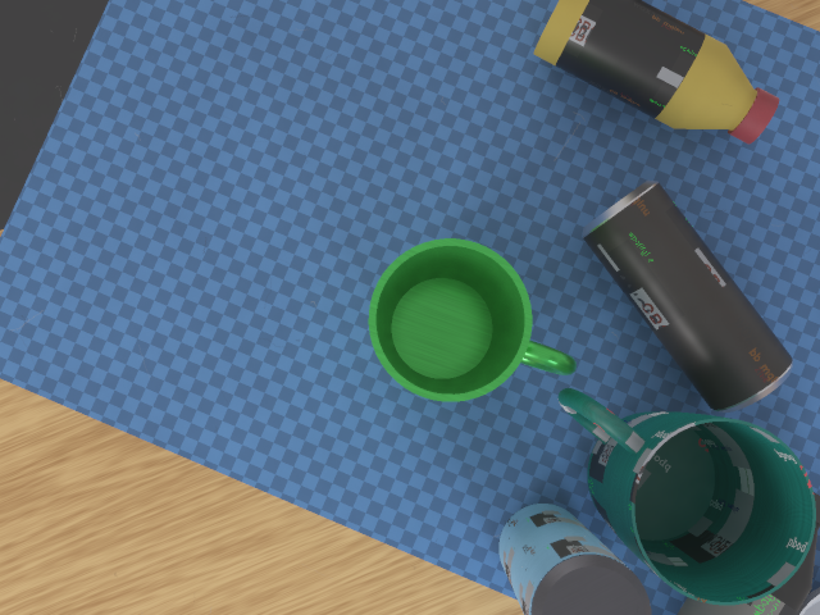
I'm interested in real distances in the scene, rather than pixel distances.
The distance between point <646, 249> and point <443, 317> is 12.5 cm.
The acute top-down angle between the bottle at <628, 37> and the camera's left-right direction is 29 deg.
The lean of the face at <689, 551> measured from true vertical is 3 deg.
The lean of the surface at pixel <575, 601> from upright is 90 deg.
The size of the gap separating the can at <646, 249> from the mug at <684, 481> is 1.0 cm.
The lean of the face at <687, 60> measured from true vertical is 84 deg.
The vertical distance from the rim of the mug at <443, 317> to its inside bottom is 10.0 cm.
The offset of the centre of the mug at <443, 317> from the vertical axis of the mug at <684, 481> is 15.5 cm.
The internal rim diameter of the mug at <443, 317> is 7.2 cm.
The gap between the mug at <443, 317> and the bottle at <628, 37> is 13.4 cm.
